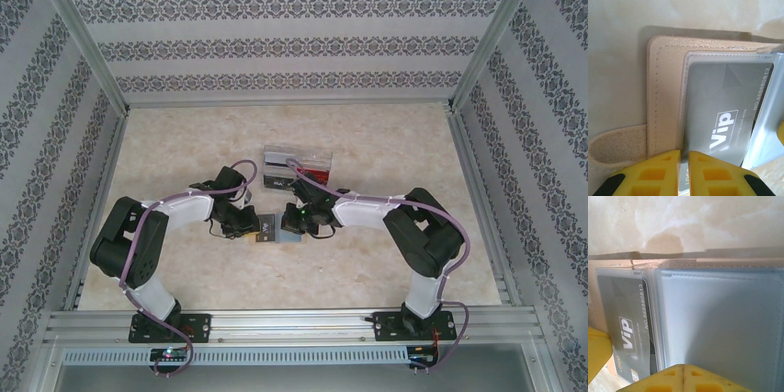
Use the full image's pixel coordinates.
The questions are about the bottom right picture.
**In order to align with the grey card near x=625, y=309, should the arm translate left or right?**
Left

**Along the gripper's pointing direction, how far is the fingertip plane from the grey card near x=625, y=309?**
Around 3.6cm

